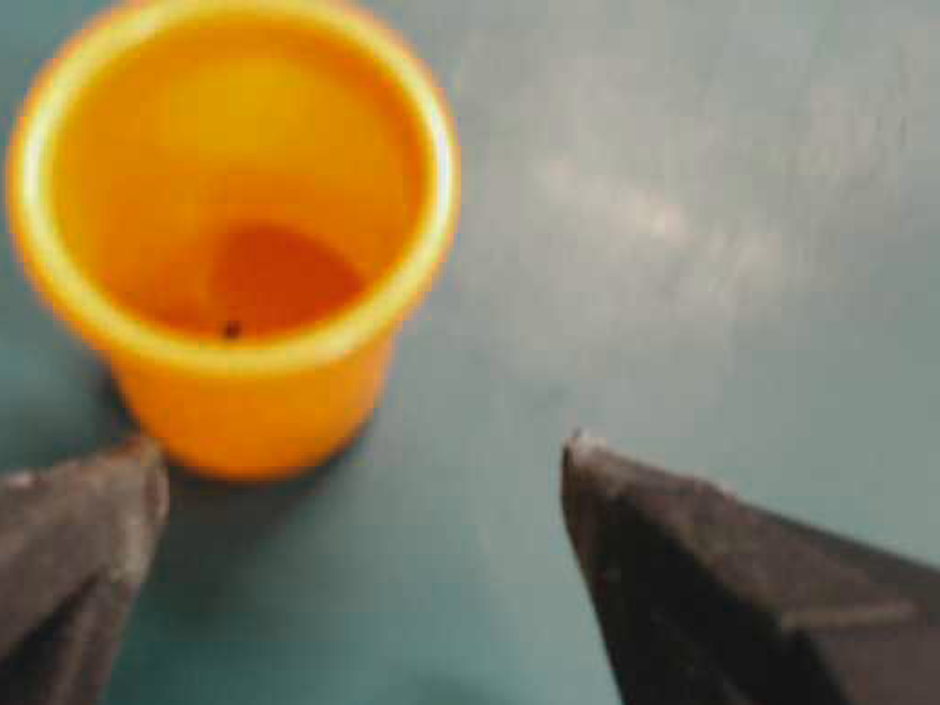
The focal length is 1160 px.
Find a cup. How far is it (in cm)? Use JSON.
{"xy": [263, 394], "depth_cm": 16.7}
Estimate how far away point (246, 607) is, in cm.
20.8
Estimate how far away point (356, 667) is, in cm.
20.5
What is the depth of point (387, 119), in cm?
18.7
